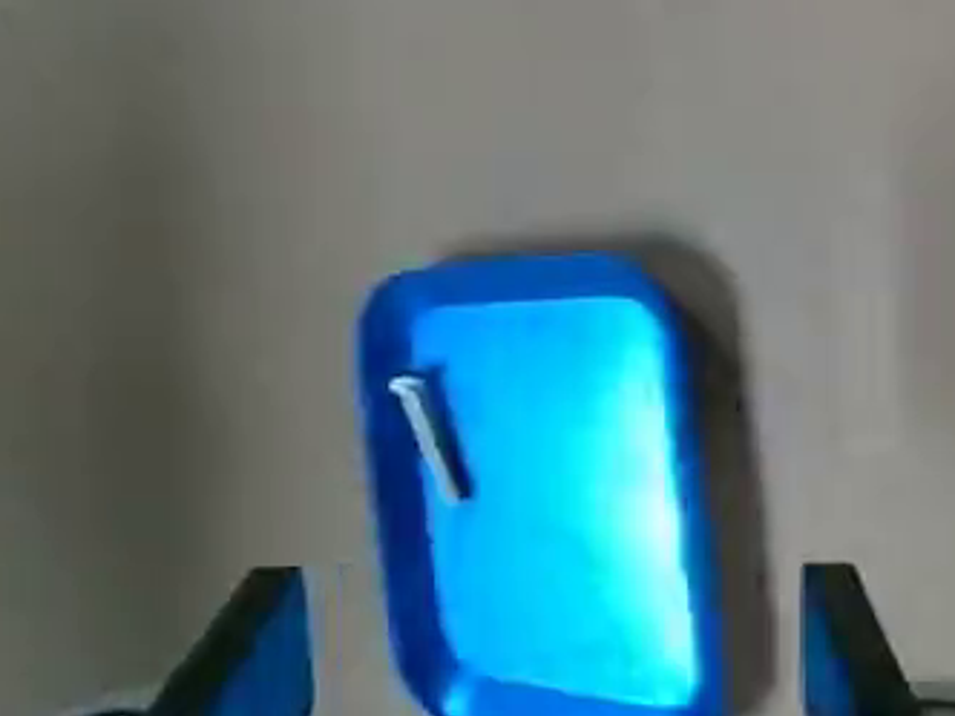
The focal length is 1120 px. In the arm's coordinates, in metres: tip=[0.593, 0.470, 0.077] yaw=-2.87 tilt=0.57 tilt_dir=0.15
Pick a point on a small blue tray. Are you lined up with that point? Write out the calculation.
Small blue tray: pixel (487, 478)
Where the gripper would land: (786, 461)
Error right in the picture ≈ -0.073 m
Error up in the picture ≈ -0.014 m
Picture right, in the arm's axes = (cos(yaw), sin(yaw)) = (cos(-2.87), sin(-2.87)) = (-0.963, -0.268)
Picture up, in the arm's axes = (-sin(yaw), cos(yaw)) = (0.268, -0.963)
Move = error right · picture right + error up · picture up = -0.073 · (-0.963, -0.268) + (-0.014) · (0.268, -0.963) = (0.067, 0.033) m
Target = tip + move = (0.593, 0.470) + (0.067, 0.033) = (0.660, 0.503) m
Length of the move = √(0.067² + 0.033²) = 0.075 m
Lined up (within 0.02 m)? 0.075 ≥ 0.02, so no
